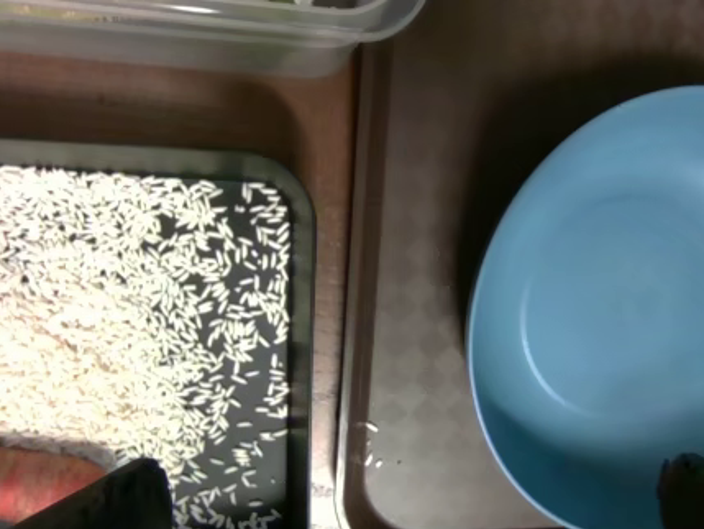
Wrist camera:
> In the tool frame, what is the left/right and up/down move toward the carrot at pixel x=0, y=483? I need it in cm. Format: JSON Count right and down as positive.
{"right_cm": -15.9, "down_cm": 8.4}
